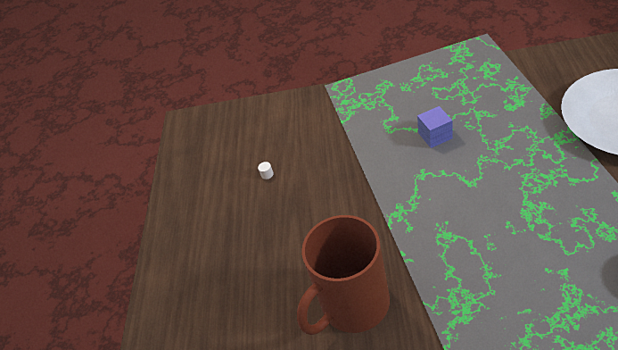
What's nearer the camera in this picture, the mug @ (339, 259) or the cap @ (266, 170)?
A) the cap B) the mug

B)

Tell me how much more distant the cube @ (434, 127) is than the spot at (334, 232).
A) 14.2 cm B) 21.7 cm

A)

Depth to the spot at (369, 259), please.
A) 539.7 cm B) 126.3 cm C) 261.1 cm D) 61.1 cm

D)

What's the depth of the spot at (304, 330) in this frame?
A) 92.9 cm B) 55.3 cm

B)

